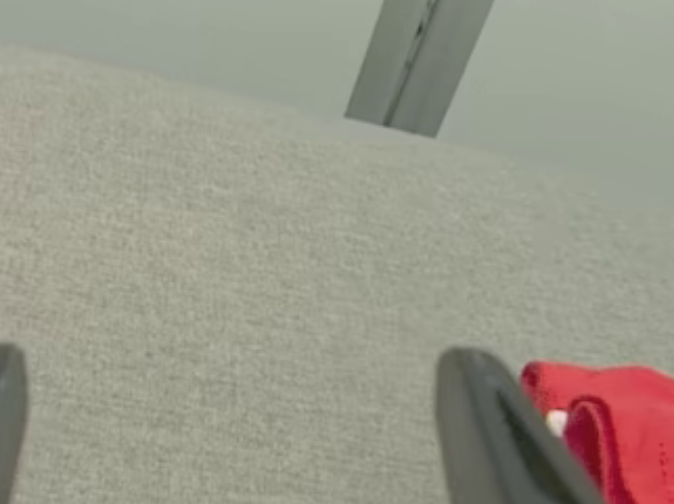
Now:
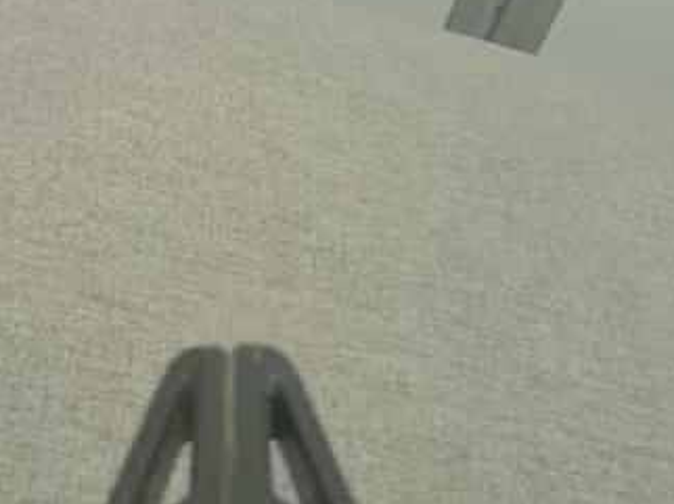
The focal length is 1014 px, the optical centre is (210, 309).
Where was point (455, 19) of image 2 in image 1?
[354, 106]
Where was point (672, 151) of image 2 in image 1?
[566, 239]
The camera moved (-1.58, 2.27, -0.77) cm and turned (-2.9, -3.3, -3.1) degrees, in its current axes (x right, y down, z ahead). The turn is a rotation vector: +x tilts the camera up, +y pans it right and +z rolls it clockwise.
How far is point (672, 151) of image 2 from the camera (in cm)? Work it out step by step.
In image 1: (566, 239)
Lens distortion: small
Corrected for the turn = (566, 239) rotated by (2.9, 3.3, 3.1) degrees = (640, 207)
Disparity in y = 207 − 151 = 56 px
Pixels from centre = 207 − 309 = -102 px
Depth = (focal length × move down − pixels from centre × move ahead) / disparity = (1014 × 2.27 − (-102) × (-0.77)) / 56 = (2301.78 − 78.54) / 56 = 2223.24 / 56 = 39.7 cm
